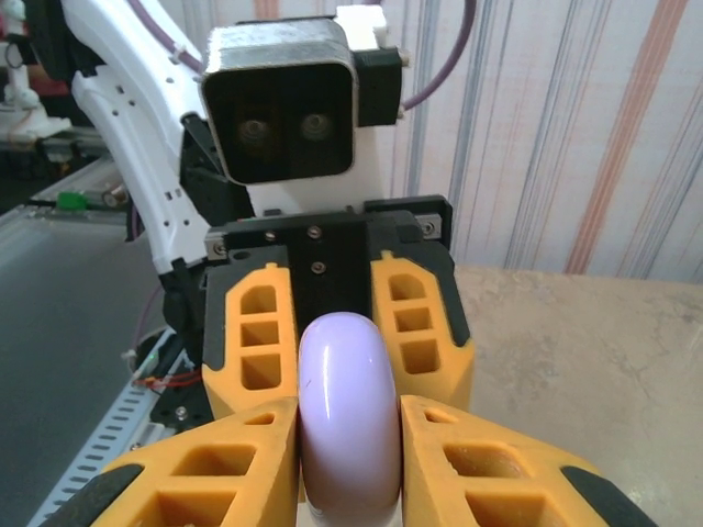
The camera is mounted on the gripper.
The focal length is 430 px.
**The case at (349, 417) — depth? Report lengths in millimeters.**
78 mm.

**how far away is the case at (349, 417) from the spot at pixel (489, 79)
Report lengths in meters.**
0.641 m.

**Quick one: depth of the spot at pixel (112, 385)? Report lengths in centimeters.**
48.7 cm.

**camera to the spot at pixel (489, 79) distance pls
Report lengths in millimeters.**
615 mm.

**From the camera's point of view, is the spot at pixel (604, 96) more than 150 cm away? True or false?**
False.

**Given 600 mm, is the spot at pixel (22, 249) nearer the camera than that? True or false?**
False.

